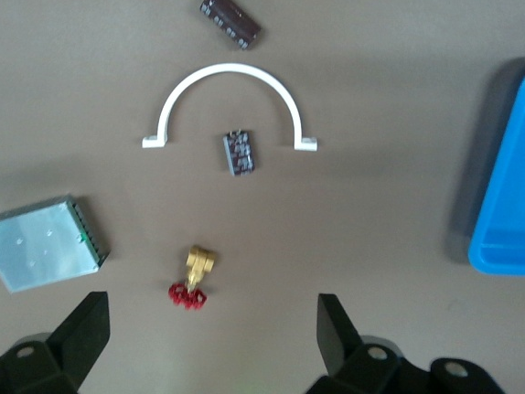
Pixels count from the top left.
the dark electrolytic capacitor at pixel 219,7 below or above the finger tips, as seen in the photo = above
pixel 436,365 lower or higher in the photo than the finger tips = lower
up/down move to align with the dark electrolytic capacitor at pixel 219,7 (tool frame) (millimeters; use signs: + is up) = 214
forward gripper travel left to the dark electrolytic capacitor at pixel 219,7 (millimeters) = 205
